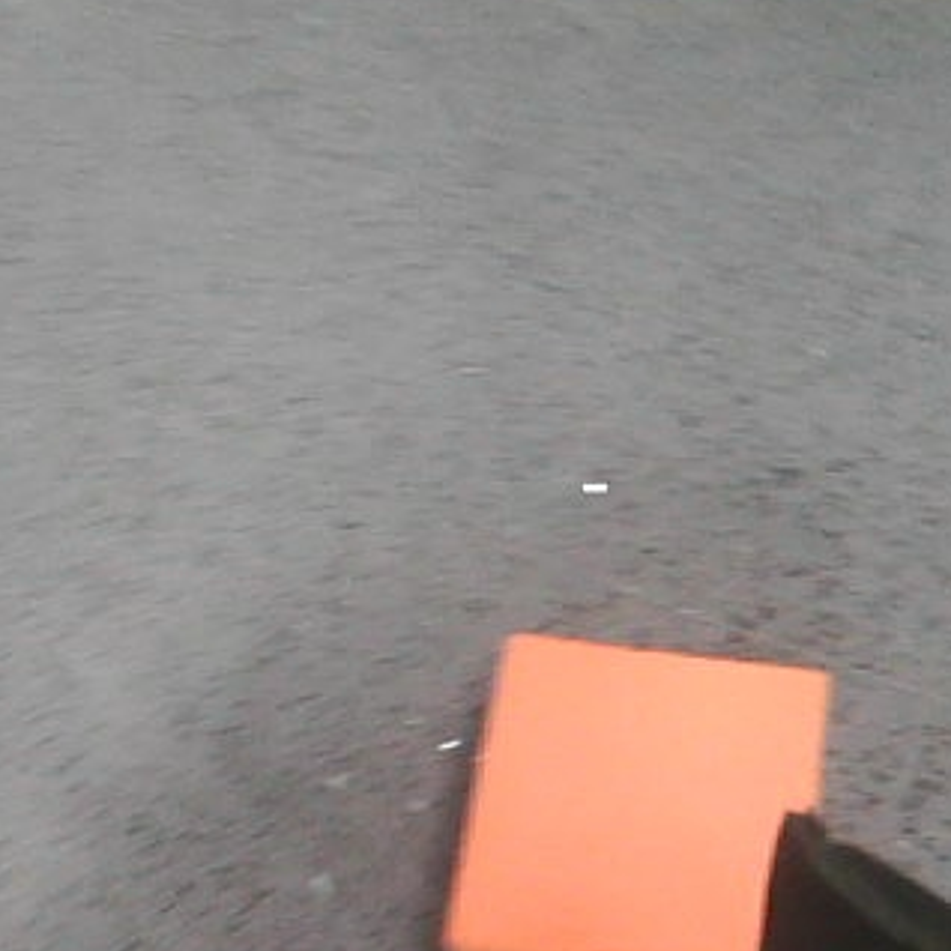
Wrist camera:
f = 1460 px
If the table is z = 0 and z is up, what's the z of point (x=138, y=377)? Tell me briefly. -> It's 0.000 metres up.
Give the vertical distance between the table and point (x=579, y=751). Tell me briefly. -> Its height is 0.060 metres.
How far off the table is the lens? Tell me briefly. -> The camera is at 0.322 metres.
